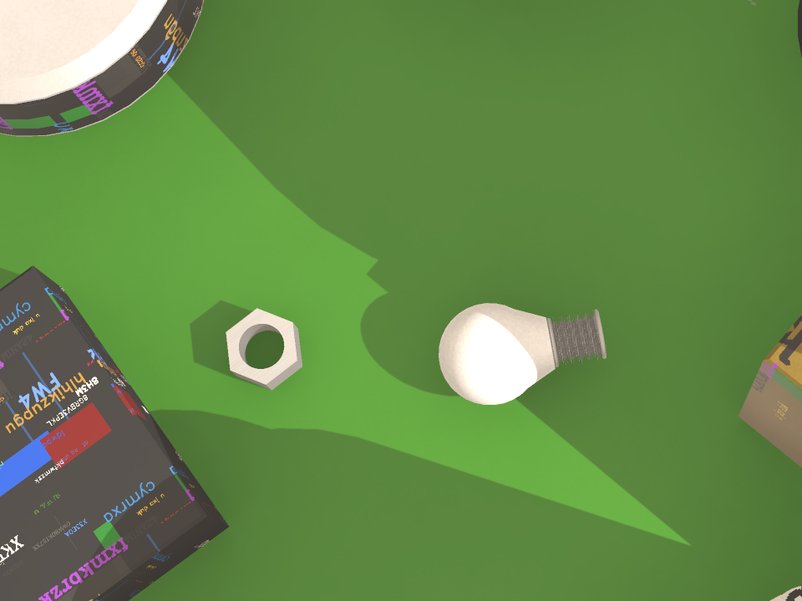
- What's the camera's distance to the bulb near x=510, y=350? I need it in centimetres. Roughly is fine. Reply in plain English.
- The camera sees the bulb near x=510, y=350 at a depth of 44 centimeters.
- Next, the distance between the bulb near x=510, y=350 and the nut near x=248, y=330. I need it in centimetres. Roughly is fine. Reply in plain English.
- distance from the bulb near x=510, y=350 to the nut near x=248, y=330 is roughly 7 centimeters
- So how far is the point at x=794, y=314 from the point at x=38, y=335? I need it in centimetres. Roughly is fine. Reply in plain English.
- The point at x=38, y=335 lies at a distance from the point at x=794, y=314 of about 17 centimeters.
- Please tell me the depth of the point at x=38, y=335 as seen from the camera. I need it in centimetres. Roughly is fine. Reply in plain English.
- The camera depth at the point at x=38, y=335 is 44 centimeters.
- Find the distance between the point at x=51, y=487 and the point at x=104, y=543. I need it in centimetres. Roughly is fine. Reply in plain English.
- The segment joining the point at x=51, y=487 and the point at x=104, y=543 has a length of 2 centimeters.
